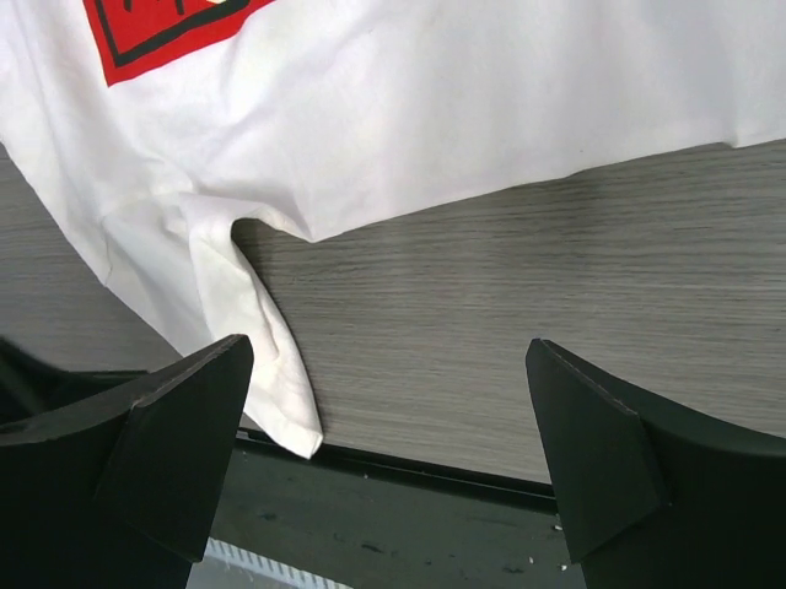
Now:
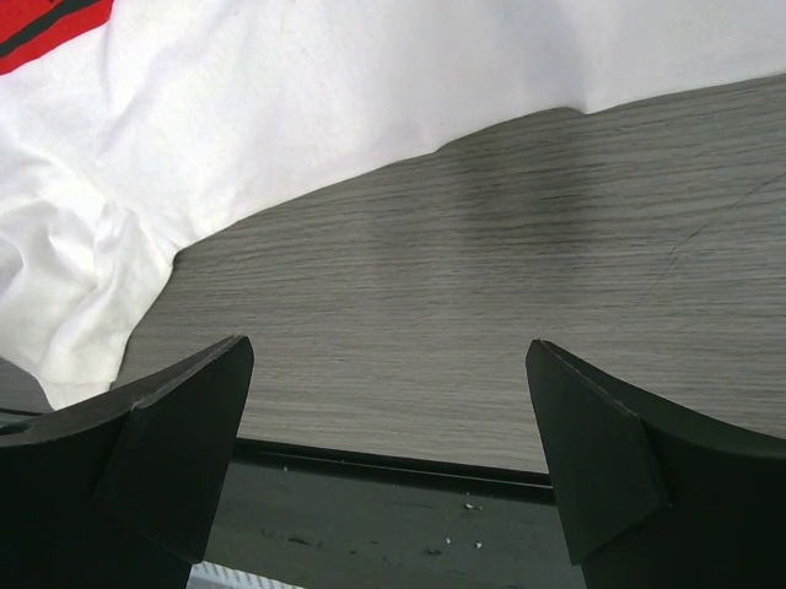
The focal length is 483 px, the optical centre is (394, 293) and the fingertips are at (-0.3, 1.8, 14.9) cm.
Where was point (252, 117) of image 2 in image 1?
[373, 132]
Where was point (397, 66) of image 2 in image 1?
[533, 91]
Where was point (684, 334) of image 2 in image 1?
out of view
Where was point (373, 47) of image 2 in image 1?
[510, 71]
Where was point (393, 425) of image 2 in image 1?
[486, 441]
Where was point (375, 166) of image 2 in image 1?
[498, 187]
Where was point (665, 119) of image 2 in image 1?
out of view
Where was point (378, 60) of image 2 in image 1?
[514, 84]
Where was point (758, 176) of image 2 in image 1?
out of view
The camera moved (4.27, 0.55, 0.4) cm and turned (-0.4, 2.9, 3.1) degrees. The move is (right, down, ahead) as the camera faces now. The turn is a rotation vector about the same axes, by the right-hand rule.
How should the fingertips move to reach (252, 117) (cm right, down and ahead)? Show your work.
Match in image 1: (373, 132)
Lens distortion: small
Without the rotation = (373, 132) rotated by (0.4, -2.9, -3.1) degrees = (340, 130)
Shift in x = 340 − 252 = 88 px
Pixels from centre = 340 − 394 = -54 px
Depth = (focal length × move right − pixels from centre × move ahead) / shift = (483 × 4.27 − (-54) × 0.4) / 88 = (2062.41 − (-21.6)) / 88 = 2084.01 / 88 = 23.7 cm
Right of the camera = (x − centre x) × depth / focal length = (252 − 394) × 23.7 / 483 = -7.0 cm
Down from the camera = (y − centre y) × depth / focal length = (117 − 293) × 23.7 / 483 = -8.6 cm
From the fingertips = (right, down, depth) − fingertips = (-7.0, -8.6, 23.7) − (-0.3, 1.8, 14.9) = (-6.7, -10.4, 8.8) cm
Between the fingers? no
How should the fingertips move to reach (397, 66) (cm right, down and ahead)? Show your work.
Match in image 1: (533, 91)
Lens distortion: small
Without the rotation = (533, 91) rotated by (0.4, -2.9, -3.1) degrees = (496, 83)
Shift in x = 496 − 397 = 99 px
Pixels from centre = 496 − 394 = 102 px
Depth = (focal length × move right − pixels from centre × move ahead) / shift = (483 × 4.27 − 102 × 0.4) / 99 = (2062.41 − 40.8) / 99 = 2021.61 / 99 = 20.4 cm
Right of the camera = (x − centre x) × depth / focal length = (397 − 394) × 20.4 / 483 = 0.1 cm
Down from the camera = (y − centre y) × depth / focal length = (66 − 293) × 20.4 / 483 = -9.6 cm
From the fingertips = (right, down, depth) − fingertips = (0.1, -9.6, 20.4) − (-0.3, 1.8, 14.9) = (0.4, -11.4, 5.5) cm
Between the fingers? no
